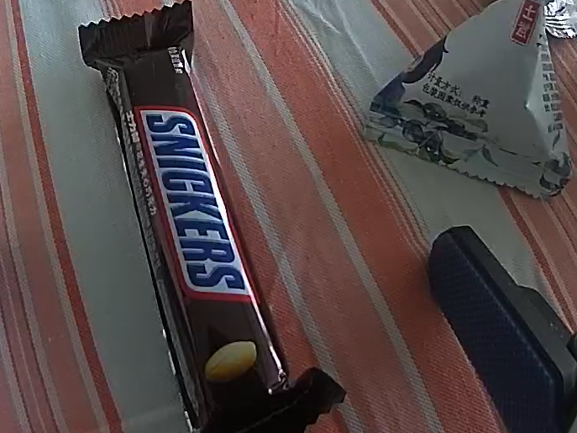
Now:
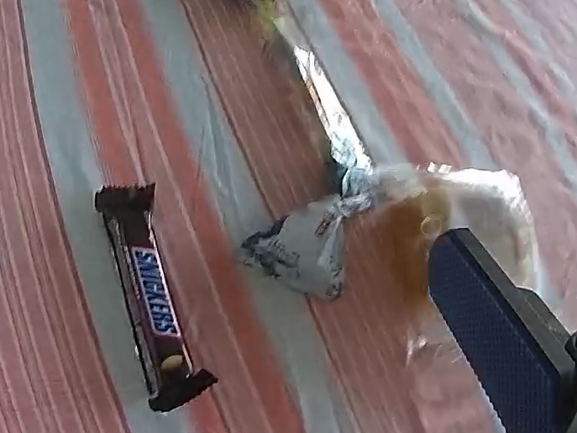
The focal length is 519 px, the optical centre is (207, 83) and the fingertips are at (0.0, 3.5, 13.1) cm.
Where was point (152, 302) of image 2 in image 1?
[184, 220]
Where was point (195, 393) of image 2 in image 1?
out of view
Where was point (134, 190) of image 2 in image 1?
[153, 17]
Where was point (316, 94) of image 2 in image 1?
out of view
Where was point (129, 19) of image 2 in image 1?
out of view
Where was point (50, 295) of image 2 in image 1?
[3, 249]
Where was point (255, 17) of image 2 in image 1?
out of view
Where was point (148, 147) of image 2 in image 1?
out of view
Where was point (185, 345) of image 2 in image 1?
[264, 315]
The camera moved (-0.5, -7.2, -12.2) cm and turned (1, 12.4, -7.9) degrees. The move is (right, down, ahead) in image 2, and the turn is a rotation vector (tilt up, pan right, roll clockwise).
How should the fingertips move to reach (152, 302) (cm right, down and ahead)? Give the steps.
Match in image 1: (184, 220)
Lens distortion: large, but it has little effect on this depth
Without the rotation = (184, 220) rotated by (-1, -12.4, 7.9) degrees = (48, 223)
Parallax in x = 48 - 152 = -104 px
Pixels from centre = 48 - 207 = -159 px
Depth = (focal length × move right - pixels from centre × move ahead) / parallax = (519 × (-0.5) - (-159) × (-12.2)) / (-104) = (-259.5 - 1939.8) / (-104) = -2199.3 / (-104) = 21.1 cm
Right of the camera ≈ -2.4 cm
Down from the camera ≈ 9.6 cm
Offset = (right, down, depth) - fingertips = (-2.4, 9.6, 21.1) - (0.0, 3.5, 13.1) = (-2.4, 6.1, 8.0) cm
Between the fingers? no
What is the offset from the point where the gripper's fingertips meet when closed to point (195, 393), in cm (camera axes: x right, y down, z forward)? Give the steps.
Match in image 1: out of view, so can't triangulate
Estimated depth ≈ 19.7 cm
Right of the camera ≈ -0.5 cm
Down from the camera ≈ 13.5 cm
Offset = (right, down, depth) - fingertips = (-0.5, 13.5, 19.7) - (0.0, 3.5, 13.1) = (-0.5, 10.0, 6.6) cm
Between the fingers? no
